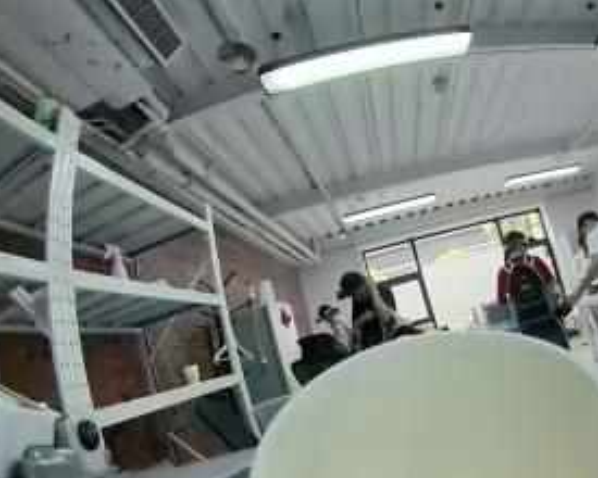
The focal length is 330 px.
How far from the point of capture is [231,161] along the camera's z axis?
331.8cm

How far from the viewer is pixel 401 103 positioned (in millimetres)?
2764

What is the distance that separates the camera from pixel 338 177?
3902 millimetres

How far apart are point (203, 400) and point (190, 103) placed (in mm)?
1917

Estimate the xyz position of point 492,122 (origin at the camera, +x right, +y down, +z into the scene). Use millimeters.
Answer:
(1928, -1330, 3040)

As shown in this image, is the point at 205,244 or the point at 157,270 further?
the point at 205,244

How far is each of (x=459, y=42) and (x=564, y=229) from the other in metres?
3.79

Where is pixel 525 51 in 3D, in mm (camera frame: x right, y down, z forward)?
(1397, -1392, 1789)

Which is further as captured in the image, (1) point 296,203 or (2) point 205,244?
(1) point 296,203

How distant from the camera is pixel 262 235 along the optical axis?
424.4 cm

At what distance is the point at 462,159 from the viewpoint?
11.858ft

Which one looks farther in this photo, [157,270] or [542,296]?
[157,270]

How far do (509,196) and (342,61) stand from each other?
12.242ft

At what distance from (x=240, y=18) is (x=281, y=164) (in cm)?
168.1

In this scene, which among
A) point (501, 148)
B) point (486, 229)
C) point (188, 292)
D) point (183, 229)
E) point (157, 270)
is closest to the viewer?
point (188, 292)

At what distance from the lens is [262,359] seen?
2539 mm

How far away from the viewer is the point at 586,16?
1.63 meters

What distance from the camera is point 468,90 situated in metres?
2.58

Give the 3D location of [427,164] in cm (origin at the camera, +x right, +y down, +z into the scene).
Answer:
(145.7, -93.8, 373.3)

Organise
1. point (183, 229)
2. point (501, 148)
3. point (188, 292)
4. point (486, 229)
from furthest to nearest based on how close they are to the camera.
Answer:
1. point (486, 229)
2. point (501, 148)
3. point (183, 229)
4. point (188, 292)

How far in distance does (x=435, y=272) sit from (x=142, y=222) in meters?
3.77

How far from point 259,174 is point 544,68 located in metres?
2.94

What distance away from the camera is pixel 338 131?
10.158 ft
